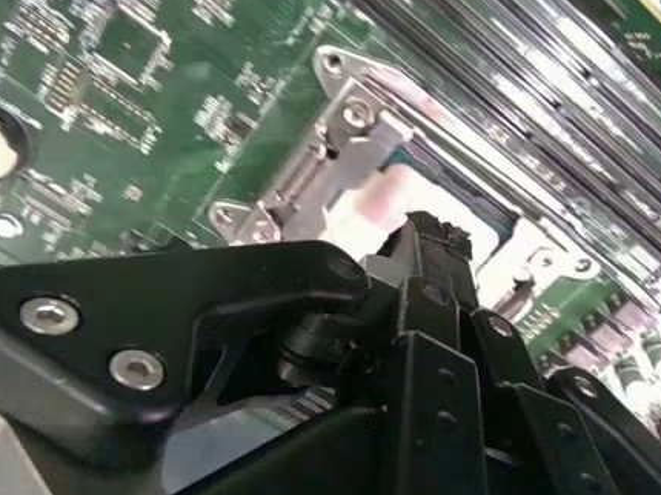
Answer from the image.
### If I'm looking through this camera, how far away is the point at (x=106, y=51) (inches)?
6.7 in

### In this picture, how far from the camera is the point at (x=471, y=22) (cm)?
15.2 cm

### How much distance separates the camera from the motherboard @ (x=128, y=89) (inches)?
6.9 in

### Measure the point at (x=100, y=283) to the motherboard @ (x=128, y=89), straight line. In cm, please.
10.8 cm

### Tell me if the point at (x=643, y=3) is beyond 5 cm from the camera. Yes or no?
Yes

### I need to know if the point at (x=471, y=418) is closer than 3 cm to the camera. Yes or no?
No

